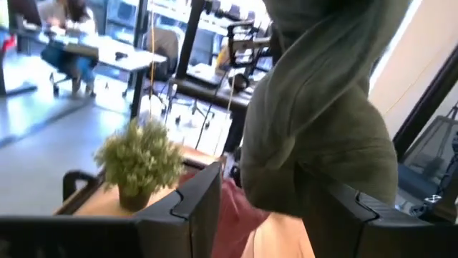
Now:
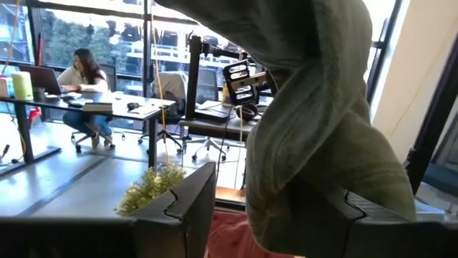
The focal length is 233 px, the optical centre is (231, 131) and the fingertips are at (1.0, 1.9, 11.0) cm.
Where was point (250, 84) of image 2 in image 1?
[252, 47]
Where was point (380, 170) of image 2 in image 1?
[374, 144]
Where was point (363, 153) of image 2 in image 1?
[361, 125]
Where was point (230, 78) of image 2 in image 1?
[232, 38]
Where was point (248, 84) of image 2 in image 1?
[250, 47]
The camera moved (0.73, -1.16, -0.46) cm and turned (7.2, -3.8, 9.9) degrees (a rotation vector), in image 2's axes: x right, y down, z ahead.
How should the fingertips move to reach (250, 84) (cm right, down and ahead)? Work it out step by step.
Same point in image 1: (252, 47)
Lens distortion: small
With the camera's turn undone = (252, 47) rotated by (-7.2, 3.8, -9.9) degrees = (255, 75)
Shift in y = 75 − 84 = -9 px, too small to triangulate
Depth ≈ 31.9 cm
Right of the camera = (x − centre x) × depth ÷ focal length = (250 − 231) × 31.9 ÷ 233 = 2.6 cm
Down from the camera = (y − centre y) × depth ÷ focal length = (84 − 131) × 31.9 ÷ 233 = -6.4 cm
Offset = (right, down, depth) − fingertips = (2.6, -6.4, 31.9) − (1.0, 1.9, 11.0) = (1.6, -8.3, 20.9) cm
If I closed now, would that point be between the fingertips? no
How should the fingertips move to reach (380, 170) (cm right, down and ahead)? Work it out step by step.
Same point in image 1: (374, 144)
Lens distortion: small
With the camera's turn undone = (374, 144) rotated by (-7.2, 3.8, -9.9) degrees = (400, 147)
Shift in y = 147 − 170 = -23 px
Pixels from centre = 147 − 131 = 16 px
Depth = (focal length × move down − pixels from centre × move ahead) ÷ shift = (233 × (-1.16) − 16 × (-0.46)) ÷ (-23) = (-270.28 − (-7.36)) ÷ (-23) = -262.92 ÷ (-23) = 11.4 cm
Right of the camera = (x − centre x) × depth ÷ focal length = (380 − 231) × 11.4 ÷ 233 = 7.3 cm
Down from the camera = (y − centre y) × depth ÷ focal length = (170 − 131) × 11.4 ÷ 233 = 1.9 cm
Offset = (right, down, depth) − fingertips = (7.3, 1.9, 11.4) − (1.0, 1.9, 11.0) = (6.3, 0.0, 0.4) cm
If I closed now, would that point be between the fingertips? no
